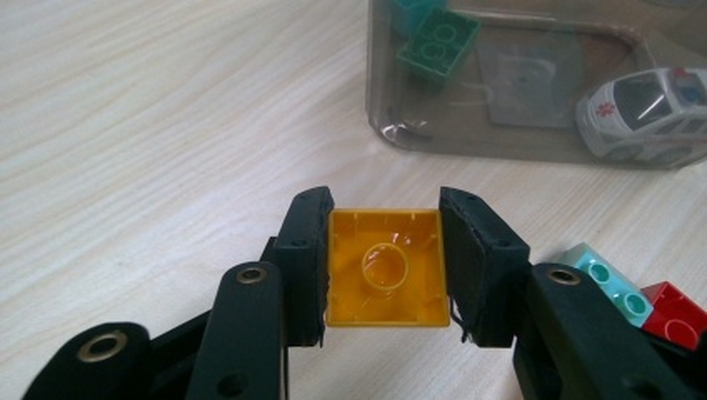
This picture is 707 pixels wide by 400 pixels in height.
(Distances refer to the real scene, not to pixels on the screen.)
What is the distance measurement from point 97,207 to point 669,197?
308 mm

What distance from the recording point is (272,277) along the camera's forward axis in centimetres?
7.1

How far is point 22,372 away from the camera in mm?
148

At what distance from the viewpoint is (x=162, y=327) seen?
6.25 inches

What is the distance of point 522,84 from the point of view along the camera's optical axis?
23.0 cm

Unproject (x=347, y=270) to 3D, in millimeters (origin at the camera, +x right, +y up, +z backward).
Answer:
(-1, -18, -92)

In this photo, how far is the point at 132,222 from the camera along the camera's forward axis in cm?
18.0

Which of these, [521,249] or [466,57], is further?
[466,57]

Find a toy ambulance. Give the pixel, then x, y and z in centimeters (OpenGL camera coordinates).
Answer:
[647,110], at (15.2, 4.6, -18.5)

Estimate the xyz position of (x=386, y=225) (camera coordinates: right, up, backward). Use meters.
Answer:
(0.008, -0.007, -0.094)

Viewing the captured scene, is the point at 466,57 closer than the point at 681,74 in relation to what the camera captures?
No

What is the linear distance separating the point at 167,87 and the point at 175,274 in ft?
0.391

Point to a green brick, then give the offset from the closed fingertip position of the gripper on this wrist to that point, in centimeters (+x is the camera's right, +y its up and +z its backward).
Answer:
(436, 44), offset (4.2, 10.5, -11.1)

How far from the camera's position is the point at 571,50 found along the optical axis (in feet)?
0.821

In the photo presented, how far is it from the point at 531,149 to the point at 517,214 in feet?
0.141

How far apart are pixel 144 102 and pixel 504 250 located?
0.220 metres

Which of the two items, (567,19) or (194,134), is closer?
(194,134)

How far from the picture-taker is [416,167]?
0.202 meters

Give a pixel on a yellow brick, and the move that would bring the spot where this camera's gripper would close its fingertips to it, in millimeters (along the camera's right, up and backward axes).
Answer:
[384,267], offset (-2, -9, 25)

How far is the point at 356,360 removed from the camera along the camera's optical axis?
0.513 ft
